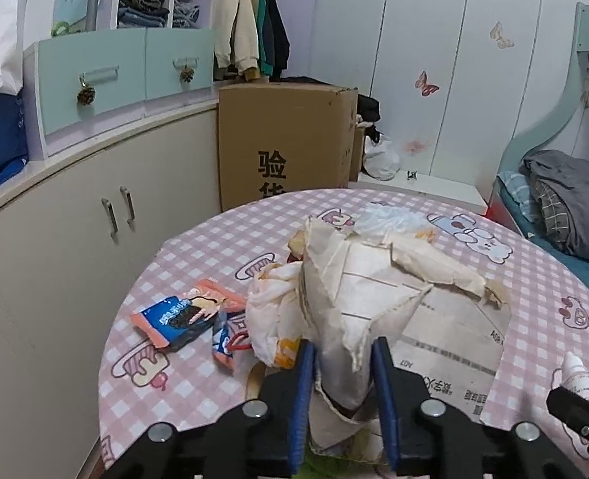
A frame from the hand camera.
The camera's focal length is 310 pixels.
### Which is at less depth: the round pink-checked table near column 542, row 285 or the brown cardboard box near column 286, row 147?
the round pink-checked table

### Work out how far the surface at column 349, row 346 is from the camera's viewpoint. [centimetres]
10.7 cm

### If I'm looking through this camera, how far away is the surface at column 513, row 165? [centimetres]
136.3 cm

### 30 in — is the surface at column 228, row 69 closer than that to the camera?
no

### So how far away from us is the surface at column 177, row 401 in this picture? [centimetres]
18.8 cm

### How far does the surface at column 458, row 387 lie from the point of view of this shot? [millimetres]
138 mm

